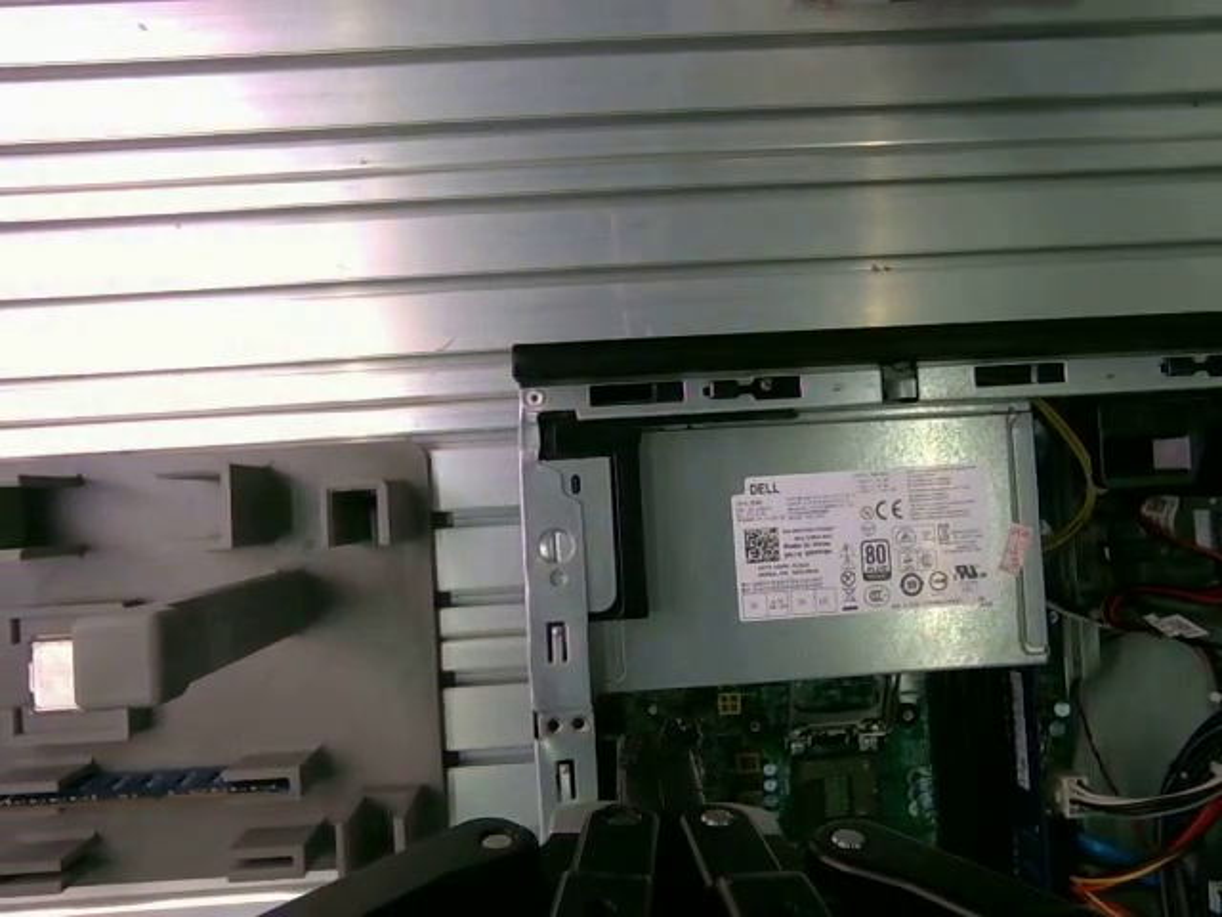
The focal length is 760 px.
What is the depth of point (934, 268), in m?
0.39
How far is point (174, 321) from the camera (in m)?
0.38
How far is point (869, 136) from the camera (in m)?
0.39
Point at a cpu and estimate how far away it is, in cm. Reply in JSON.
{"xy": [58, 673], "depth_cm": 35.6}
